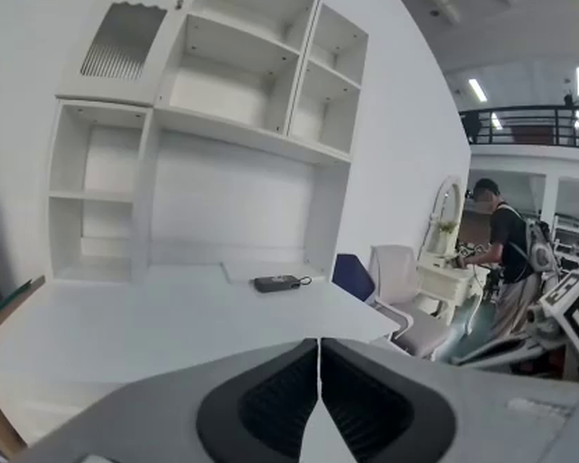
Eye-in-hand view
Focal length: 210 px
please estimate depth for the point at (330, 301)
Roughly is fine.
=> Approximately 0.69 m
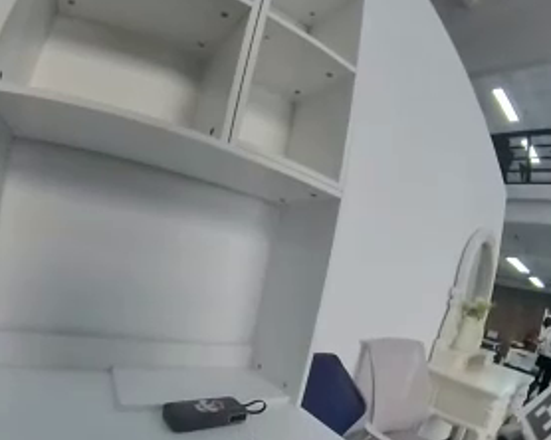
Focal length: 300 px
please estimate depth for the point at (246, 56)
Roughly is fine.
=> Approximately 0.58 m
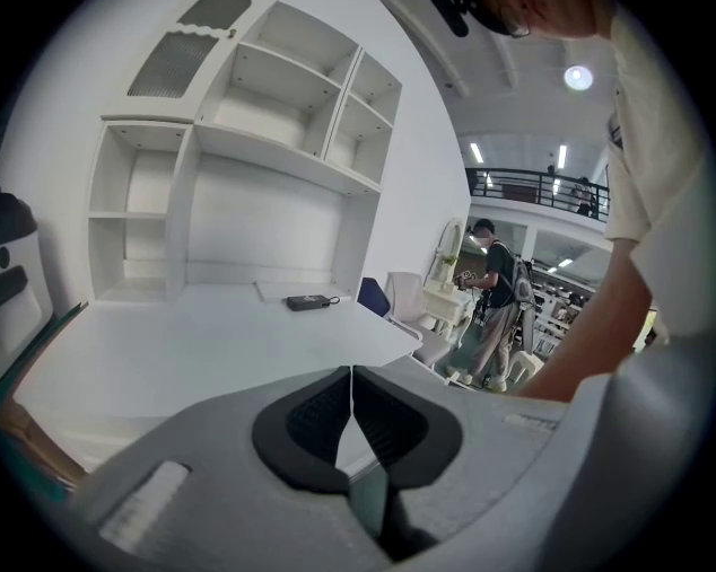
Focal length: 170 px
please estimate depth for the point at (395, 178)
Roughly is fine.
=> Approximately 1.03 m
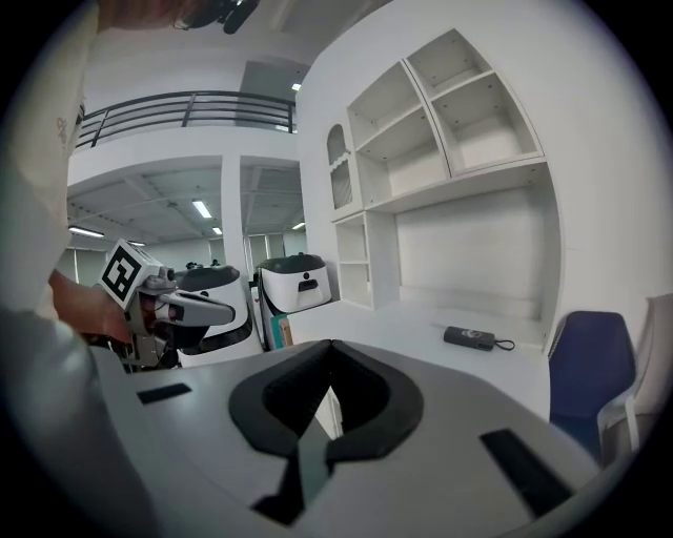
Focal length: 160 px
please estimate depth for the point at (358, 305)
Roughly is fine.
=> Approximately 0.89 m
